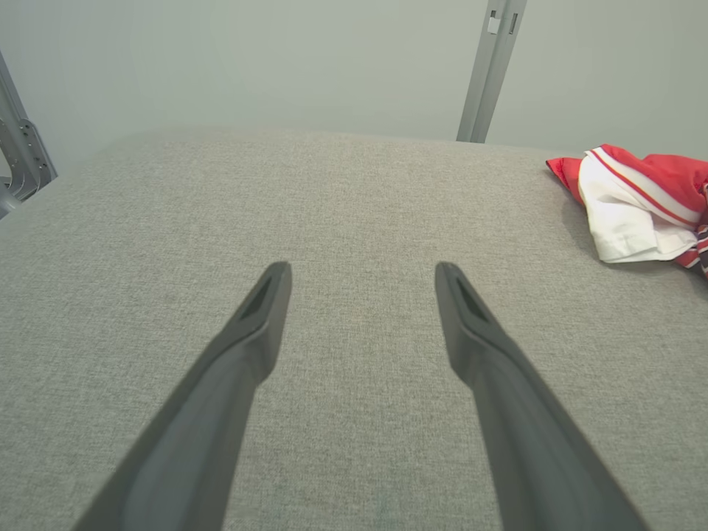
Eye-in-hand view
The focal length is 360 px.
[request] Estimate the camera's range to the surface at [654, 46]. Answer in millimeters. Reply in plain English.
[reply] The surface at [654, 46] sits 652 mm from the camera.
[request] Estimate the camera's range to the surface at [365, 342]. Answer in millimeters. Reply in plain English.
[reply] The surface at [365, 342] sits 216 mm from the camera.
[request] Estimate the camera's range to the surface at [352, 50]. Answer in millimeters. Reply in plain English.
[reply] The surface at [352, 50] sits 649 mm from the camera.
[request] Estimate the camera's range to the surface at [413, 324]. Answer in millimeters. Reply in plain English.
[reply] The surface at [413, 324] sits 227 mm from the camera.
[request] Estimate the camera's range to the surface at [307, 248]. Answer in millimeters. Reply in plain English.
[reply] The surface at [307, 248] sits 270 mm from the camera.
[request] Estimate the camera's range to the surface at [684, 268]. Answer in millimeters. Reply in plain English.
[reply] The surface at [684, 268] sits 281 mm from the camera.
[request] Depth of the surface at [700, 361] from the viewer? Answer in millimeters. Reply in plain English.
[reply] The distance between the lens and the surface at [700, 361] is 220 mm.
